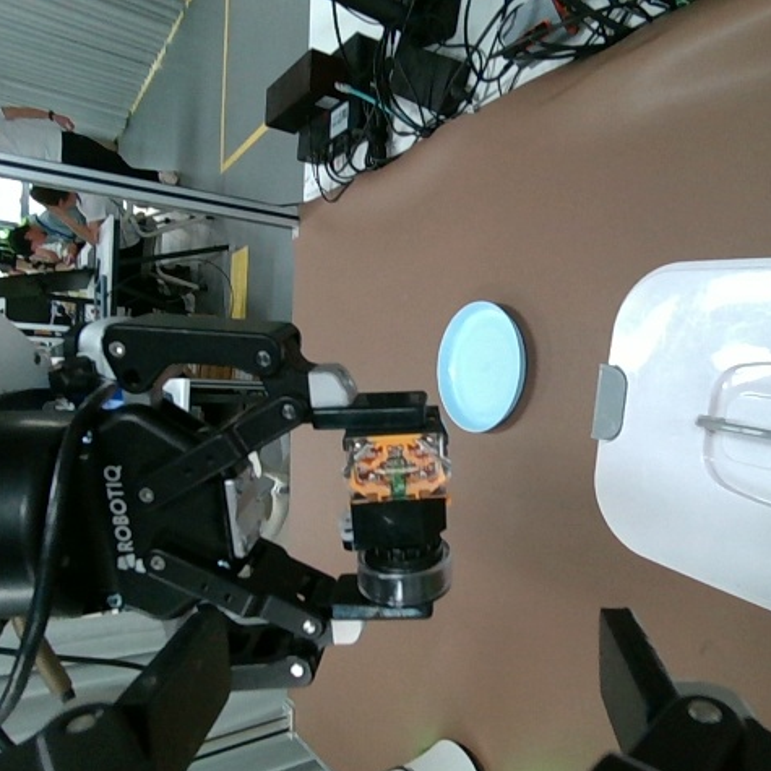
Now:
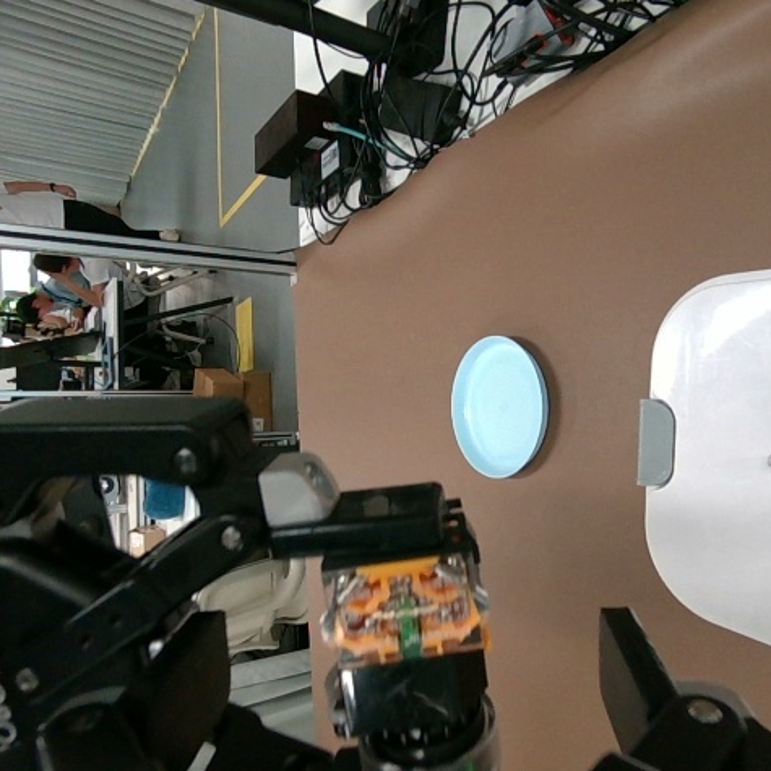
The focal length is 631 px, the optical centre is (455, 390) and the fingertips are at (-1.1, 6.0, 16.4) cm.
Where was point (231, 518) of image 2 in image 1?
[289, 399]
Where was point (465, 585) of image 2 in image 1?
[436, 455]
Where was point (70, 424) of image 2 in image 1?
[189, 328]
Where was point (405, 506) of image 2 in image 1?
[401, 401]
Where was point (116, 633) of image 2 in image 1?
[208, 468]
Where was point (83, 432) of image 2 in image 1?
[198, 335]
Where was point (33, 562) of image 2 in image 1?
[151, 420]
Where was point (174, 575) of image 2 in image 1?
[249, 433]
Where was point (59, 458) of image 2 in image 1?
[180, 351]
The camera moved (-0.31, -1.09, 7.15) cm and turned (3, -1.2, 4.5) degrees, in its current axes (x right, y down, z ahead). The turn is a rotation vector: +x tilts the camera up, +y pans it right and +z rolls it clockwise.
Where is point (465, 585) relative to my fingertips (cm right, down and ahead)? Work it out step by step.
Match in image 1: (436, 455)
Lens distortion: small
With the camera's turn undone = (436, 455) rotated by (-3, 1.2, -4.5) degrees = (456, 489)
Parallax in y = 489 − 585 = -96 px
Pixels from centre = 489 − 390 = 99 px
Depth = (focal length × move down − pixels from centre × move ahead) ÷ parallax = (631 × (-1.09) − 99 × 7.15) ÷ (-96) = (-687.79 − 707.85) ÷ (-96) = -1395.64 ÷ (-96) = 14.5 cm
Right of the camera = (x − centre x) × depth ÷ focal length = (465 − 455) × 14.5 ÷ 631 = 0.2 cm
Down from the camera = (y − centre y) × depth ÷ focal length = (585 − 390) × 14.5 ÷ 631 = 4.5 cm
Offset = (right, down, depth) − fingertips = (0.2, 4.5, 14.5) − (-1.1, 6.0, 16.4) = (1.3, -1.5, -1.9) cm
Would closing now pinch that exact spot? maybe
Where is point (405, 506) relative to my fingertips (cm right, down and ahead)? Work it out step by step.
Match in image 1: (401, 401)
Lens distortion: small
With the camera's turn undone = (401, 401) rotated by (-3, 1.2, -4.5) degrees = (416, 438)
Parallax in y = 438 − 506 = -68 px
Pixels from centre = 438 − 390 = 48 px
Depth = (focal length × move down − pixels from centre × move ahead) ÷ parallax = (631 × (-1.09) − 48 × 7.15) ÷ (-68) = (-687.79 − 343.2) ÷ (-68) = -1030.99 ÷ (-68) = 15.2 cm
Right of the camera = (x − centre x) × depth ÷ focal length = (405 − 455) × 15.2 ÷ 631 = -1.2 cm
Down from the camera = (y − centre y) × depth ÷ focal length = (506 − 390) × 15.2 ÷ 631 = 2.8 cm
Offset = (right, down, depth) − fingertips = (-1.2, 2.8, 15.2) − (-1.1, 6.0, 16.4) = (-0.1, -3.2, -1.2) cm
Would closing now pinch that exact spot? no
